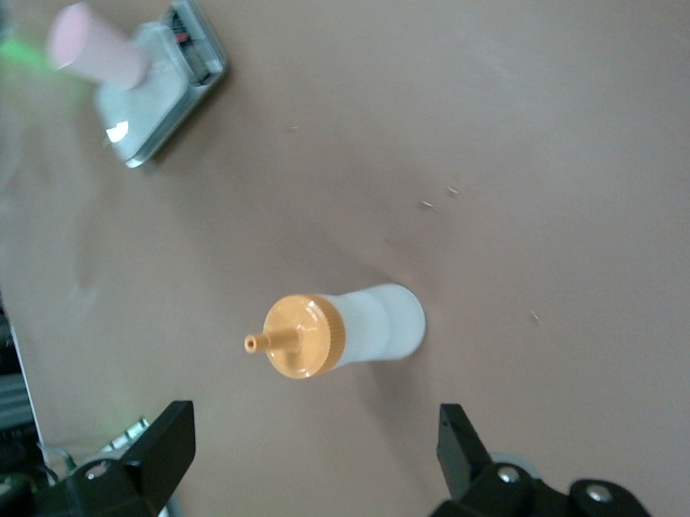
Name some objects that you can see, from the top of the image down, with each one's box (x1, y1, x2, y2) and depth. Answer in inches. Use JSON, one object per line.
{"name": "pink cup", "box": [46, 2, 149, 89], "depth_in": 19.2}
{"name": "white squeeze bottle", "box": [245, 284, 426, 379], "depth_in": 10.1}

